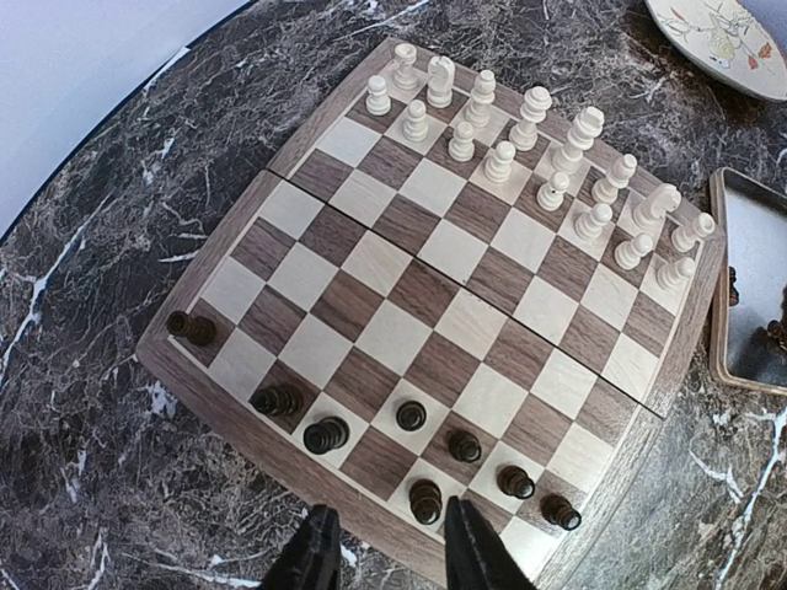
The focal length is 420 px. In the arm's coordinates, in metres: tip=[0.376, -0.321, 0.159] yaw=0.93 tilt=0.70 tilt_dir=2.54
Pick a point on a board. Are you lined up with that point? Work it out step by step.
Board: at (424, 296)
Spot straight below the gripper: (400, 464)
Error right in the image ~ 0.015 m
Error up in the image ~ 0.089 m
Image right, in the arm's axes = (cos(yaw), sin(yaw)) = (cos(0.93), sin(0.93)) = (0.598, 0.802)
Image up, in the arm's axes = (-sin(yaw), cos(yaw)) = (-0.802, 0.598)
Move = error right * image right + error up * image up = 0.015 * (0.598, 0.802) + 0.089 * (-0.802, 0.598) = (-0.062, 0.065) m
Target = tip + move = (0.376, -0.321) + (-0.062, 0.065) = (0.314, -0.256) m
Distance to move = sqrt((-0.062)**2 + 0.065**2) = 0.090 m
Lined up (within 0.02 m)? 0.090 >= 0.02, so no
